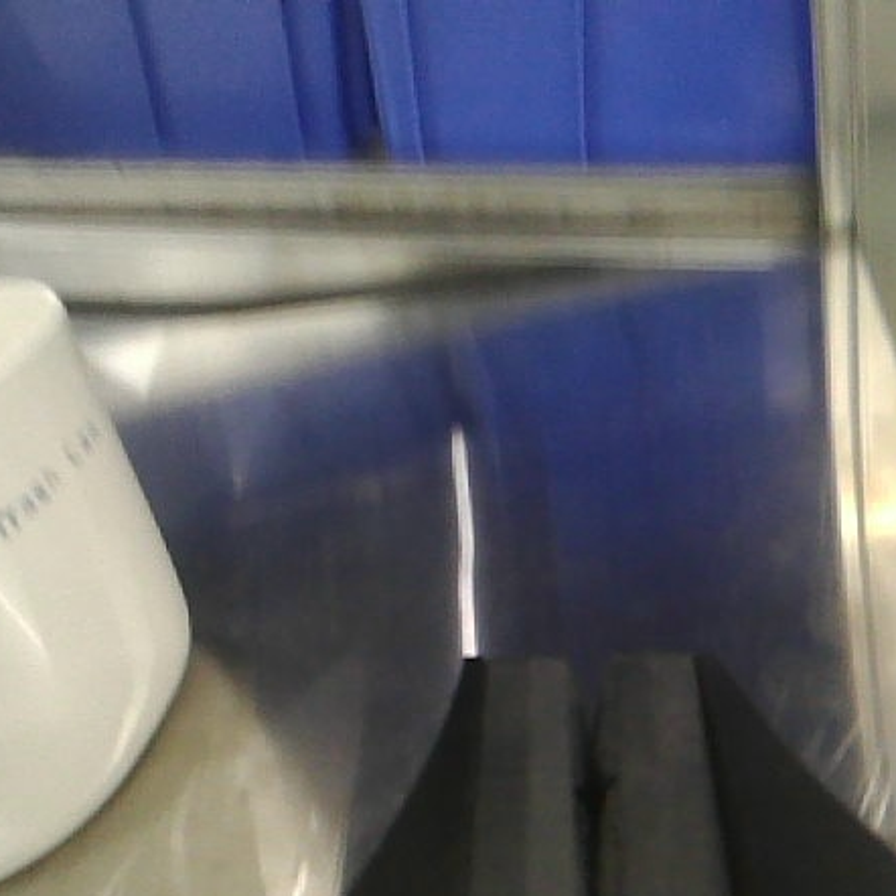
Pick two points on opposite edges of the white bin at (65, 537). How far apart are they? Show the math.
Real size ≈ 12.8 cm
Endpoints: (65, 313), (65, 838)
Size in the image = 838 − 313 = 525 px
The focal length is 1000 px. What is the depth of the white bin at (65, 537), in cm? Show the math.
Depth = focal length × real size ÷ size in the image = 1000 × 12.8 ÷ 525 = 24.4 cm
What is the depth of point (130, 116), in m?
0.64
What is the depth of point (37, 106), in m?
0.64
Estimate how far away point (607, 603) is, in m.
0.30
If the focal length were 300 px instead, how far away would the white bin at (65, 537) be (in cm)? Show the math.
Depth = focal length × real size ÷ size in the image = 300 × 12.8 ÷ 525 = 7.3 cm
